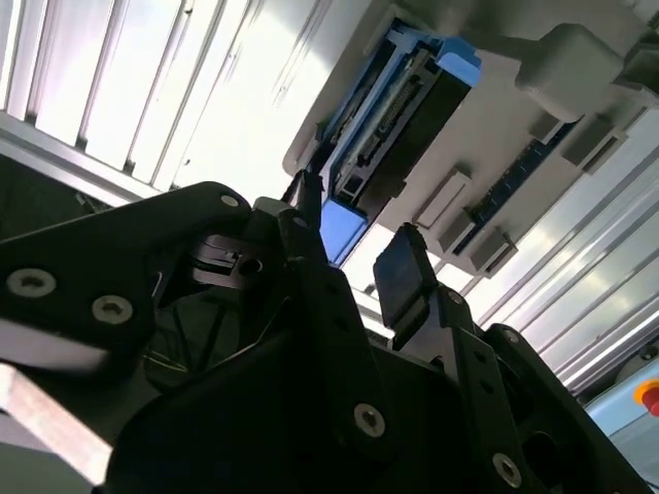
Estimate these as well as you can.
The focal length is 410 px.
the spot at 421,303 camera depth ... 12cm
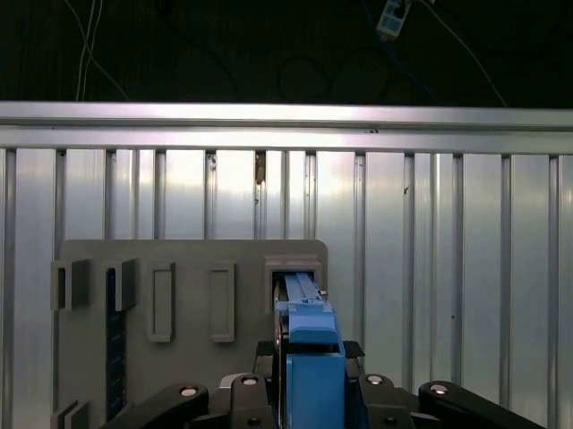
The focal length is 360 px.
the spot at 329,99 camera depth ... 111cm
